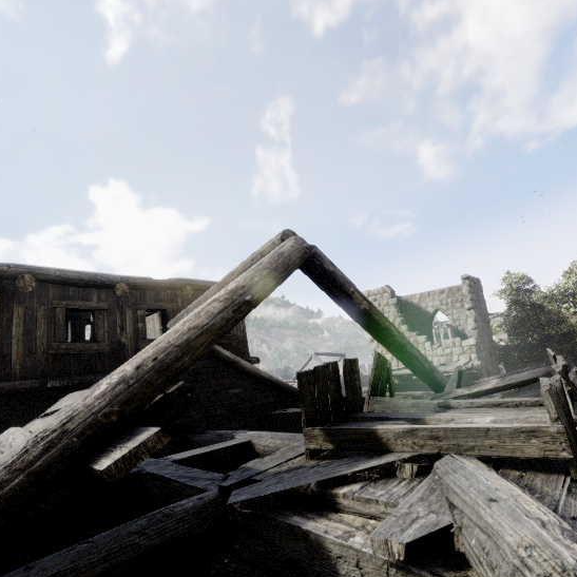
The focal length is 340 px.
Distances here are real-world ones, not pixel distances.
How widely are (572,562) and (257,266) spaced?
3829 millimetres

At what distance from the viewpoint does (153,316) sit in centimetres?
1387

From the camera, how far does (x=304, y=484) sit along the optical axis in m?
2.58

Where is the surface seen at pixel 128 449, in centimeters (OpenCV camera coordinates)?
(-112, 114, 235)

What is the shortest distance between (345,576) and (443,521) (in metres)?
0.74

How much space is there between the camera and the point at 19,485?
7.25ft

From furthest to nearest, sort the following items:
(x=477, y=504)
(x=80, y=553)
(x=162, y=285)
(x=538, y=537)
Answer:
(x=162, y=285) → (x=80, y=553) → (x=477, y=504) → (x=538, y=537)

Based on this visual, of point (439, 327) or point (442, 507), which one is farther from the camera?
point (439, 327)

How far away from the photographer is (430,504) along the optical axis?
2.01m

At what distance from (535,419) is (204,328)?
2.97 meters

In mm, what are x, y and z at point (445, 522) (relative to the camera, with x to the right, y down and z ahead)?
(864, 1285, 1775)

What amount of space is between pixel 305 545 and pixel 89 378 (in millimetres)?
8626

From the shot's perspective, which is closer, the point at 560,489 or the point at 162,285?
the point at 560,489

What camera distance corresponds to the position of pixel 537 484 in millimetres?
2062

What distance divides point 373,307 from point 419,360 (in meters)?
1.64

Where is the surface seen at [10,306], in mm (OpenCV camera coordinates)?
(-6745, 461, 8390)

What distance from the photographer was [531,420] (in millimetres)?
2490

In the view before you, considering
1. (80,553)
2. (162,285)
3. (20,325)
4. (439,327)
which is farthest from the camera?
(439,327)

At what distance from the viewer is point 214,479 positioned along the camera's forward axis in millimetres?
3586

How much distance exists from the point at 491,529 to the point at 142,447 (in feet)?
7.08

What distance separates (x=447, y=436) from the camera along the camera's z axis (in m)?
2.57

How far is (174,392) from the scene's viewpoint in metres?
3.36

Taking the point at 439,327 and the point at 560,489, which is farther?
the point at 439,327
